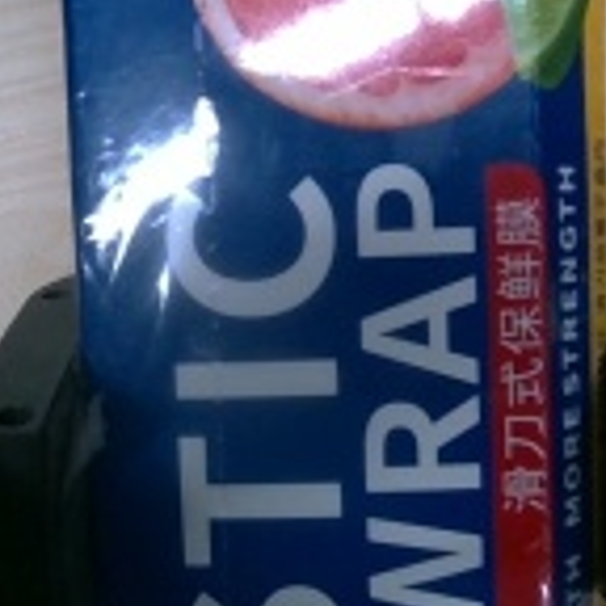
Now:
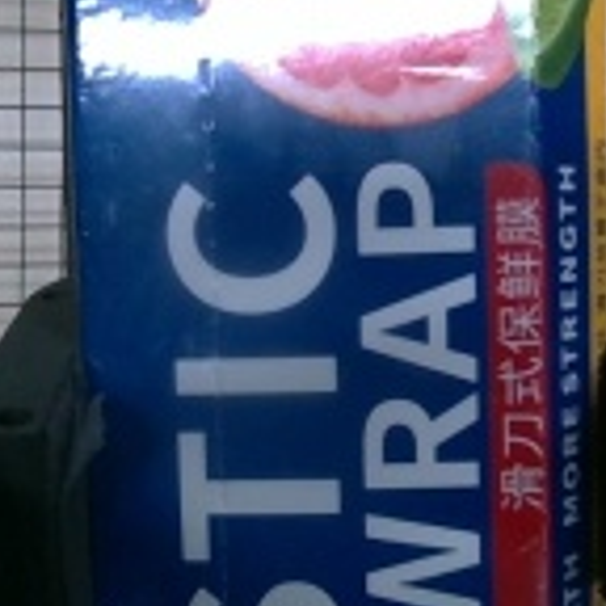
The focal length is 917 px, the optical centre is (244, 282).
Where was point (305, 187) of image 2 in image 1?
moved
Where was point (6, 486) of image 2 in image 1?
on the gripper
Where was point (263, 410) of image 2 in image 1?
moved
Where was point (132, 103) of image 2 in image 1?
moved
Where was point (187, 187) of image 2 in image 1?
moved
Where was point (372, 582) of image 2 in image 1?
moved
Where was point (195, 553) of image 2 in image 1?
moved
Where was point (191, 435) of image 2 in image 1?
moved
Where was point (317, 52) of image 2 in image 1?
moved
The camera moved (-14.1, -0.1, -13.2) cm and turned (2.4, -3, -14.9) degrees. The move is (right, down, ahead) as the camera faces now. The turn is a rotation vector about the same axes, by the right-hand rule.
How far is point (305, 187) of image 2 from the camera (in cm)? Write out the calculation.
Same point in image 1: it moved, so can't triangulate
Estimated depth ≈ 8.0 cm
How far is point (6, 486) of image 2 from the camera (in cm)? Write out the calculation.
Same point in image 1: it moves with the camera, so can't triangulate
Estimated depth ≈ 7.2 cm
